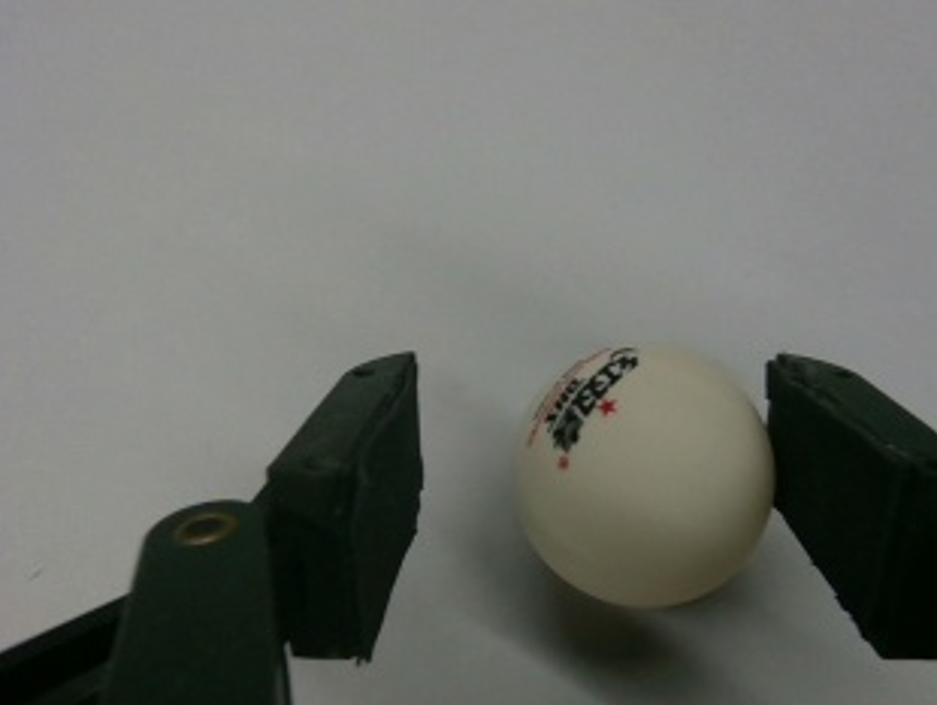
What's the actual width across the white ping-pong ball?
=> 3.1 cm
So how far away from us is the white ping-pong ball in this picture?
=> 8.7 cm
